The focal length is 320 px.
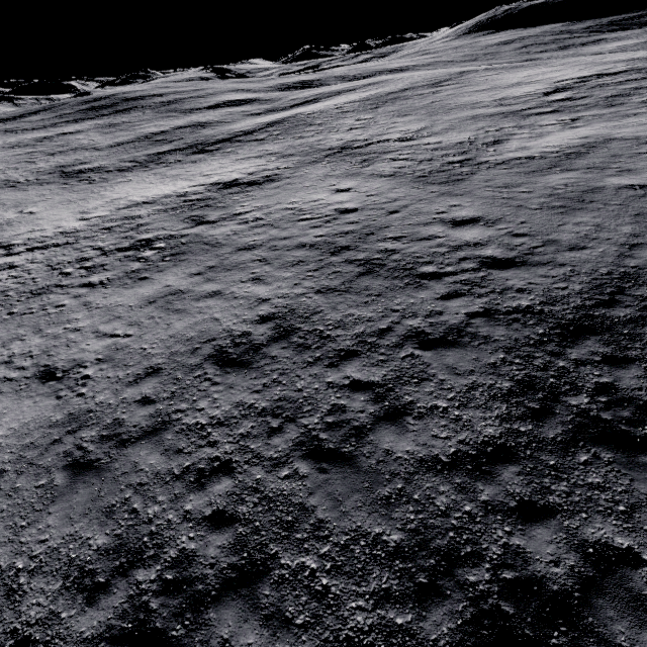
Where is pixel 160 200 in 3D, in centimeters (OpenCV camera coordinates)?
(-1213, -912, 2403)

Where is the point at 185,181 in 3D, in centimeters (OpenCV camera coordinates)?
(-1176, -1210, 2756)

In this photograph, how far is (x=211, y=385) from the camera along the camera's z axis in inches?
353

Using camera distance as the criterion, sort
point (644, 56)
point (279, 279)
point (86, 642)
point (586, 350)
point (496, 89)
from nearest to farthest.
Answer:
point (86, 642) → point (586, 350) → point (279, 279) → point (496, 89) → point (644, 56)

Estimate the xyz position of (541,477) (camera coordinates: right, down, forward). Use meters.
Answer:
(4.07, 2.88, 6.04)

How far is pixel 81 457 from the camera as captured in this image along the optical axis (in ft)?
25.9

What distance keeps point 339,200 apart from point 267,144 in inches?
778

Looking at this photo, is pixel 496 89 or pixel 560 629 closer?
pixel 560 629

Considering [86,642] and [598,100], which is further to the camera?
[598,100]

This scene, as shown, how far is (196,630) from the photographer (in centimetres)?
531

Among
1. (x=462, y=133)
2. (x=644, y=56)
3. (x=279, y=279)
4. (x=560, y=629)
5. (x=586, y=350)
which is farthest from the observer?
(x=644, y=56)

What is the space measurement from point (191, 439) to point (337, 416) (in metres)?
3.57

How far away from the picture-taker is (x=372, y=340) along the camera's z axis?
361 inches

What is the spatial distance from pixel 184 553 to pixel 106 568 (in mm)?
1508

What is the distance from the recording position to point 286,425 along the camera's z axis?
771 centimetres

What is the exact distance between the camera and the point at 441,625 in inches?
195

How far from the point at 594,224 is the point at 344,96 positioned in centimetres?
4673

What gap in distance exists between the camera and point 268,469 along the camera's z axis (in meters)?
7.02

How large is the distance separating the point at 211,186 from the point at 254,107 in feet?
143

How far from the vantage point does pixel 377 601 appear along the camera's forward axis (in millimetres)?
5254

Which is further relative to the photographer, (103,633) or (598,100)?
(598,100)

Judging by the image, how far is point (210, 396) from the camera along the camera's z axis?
28.5 feet

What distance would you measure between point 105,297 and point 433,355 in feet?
43.3
